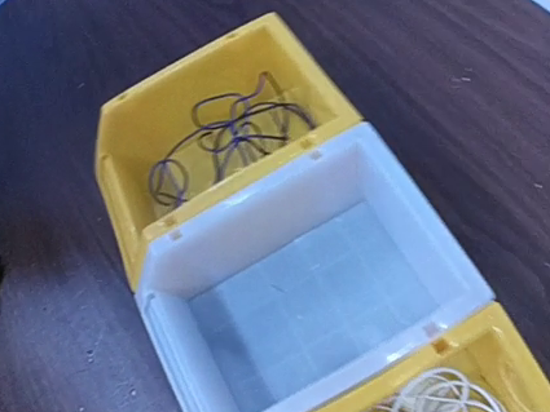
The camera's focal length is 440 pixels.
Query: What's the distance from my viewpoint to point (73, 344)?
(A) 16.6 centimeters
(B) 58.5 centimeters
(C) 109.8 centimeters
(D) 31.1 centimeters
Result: D
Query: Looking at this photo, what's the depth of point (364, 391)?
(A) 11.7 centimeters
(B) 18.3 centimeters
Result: B
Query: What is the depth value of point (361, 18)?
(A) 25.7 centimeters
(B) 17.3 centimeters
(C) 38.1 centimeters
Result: C
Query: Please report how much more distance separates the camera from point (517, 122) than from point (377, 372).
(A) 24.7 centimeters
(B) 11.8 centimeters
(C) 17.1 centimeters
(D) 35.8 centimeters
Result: B
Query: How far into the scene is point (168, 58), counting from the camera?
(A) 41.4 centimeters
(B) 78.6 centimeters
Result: A
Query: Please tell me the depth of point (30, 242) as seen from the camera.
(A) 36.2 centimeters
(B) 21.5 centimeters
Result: A
